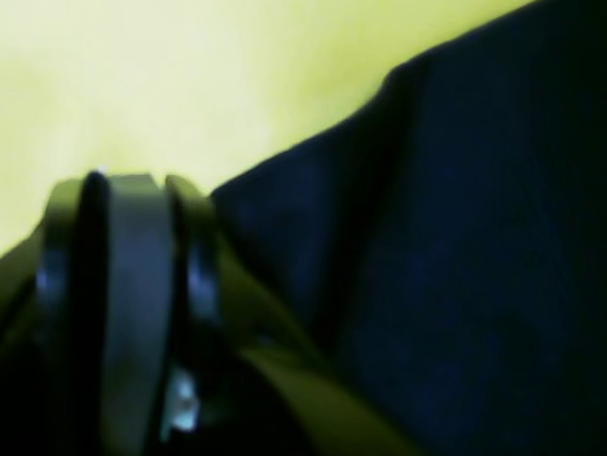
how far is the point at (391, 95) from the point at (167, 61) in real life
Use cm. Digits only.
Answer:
4.1
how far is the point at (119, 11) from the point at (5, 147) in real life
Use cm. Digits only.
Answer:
3.2
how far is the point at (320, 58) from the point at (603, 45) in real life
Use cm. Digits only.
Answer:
5.4
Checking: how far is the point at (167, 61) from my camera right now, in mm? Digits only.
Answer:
126
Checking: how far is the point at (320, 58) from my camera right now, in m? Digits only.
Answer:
0.134
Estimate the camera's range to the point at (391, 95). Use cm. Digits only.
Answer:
13.7
